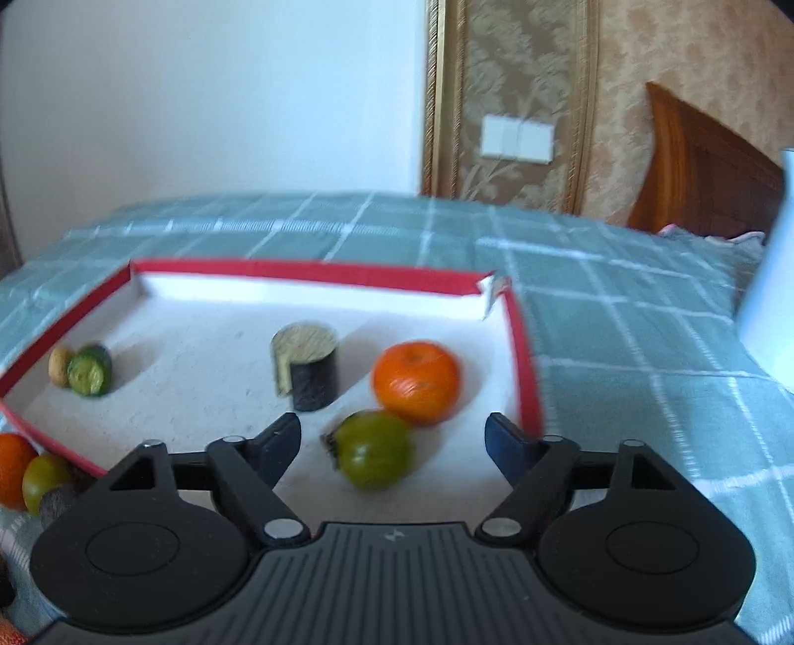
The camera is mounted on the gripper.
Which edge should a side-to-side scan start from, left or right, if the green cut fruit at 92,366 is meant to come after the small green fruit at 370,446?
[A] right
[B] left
A
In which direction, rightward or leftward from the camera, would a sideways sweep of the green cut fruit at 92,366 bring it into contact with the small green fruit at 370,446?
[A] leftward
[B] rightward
B
